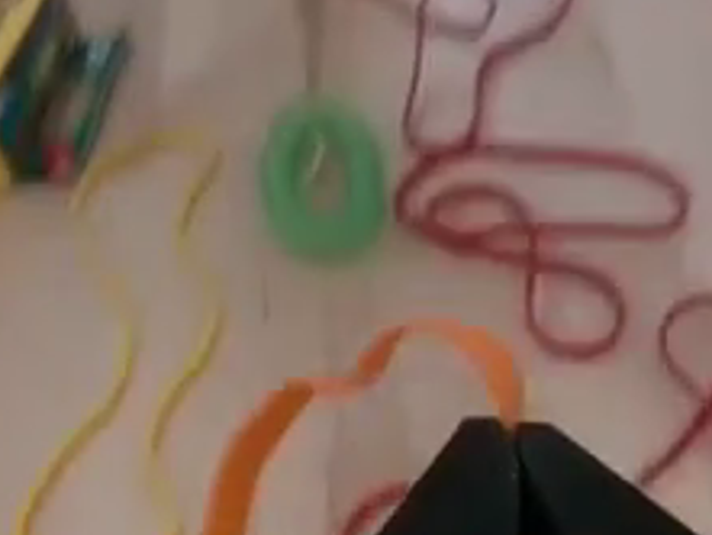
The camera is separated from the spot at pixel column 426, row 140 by 0.298 meters.
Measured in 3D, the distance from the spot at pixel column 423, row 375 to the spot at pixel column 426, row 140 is 0.084 meters.
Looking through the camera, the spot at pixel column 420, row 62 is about 0.313 meters away.
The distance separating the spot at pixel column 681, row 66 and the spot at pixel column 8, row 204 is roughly 0.200 meters.
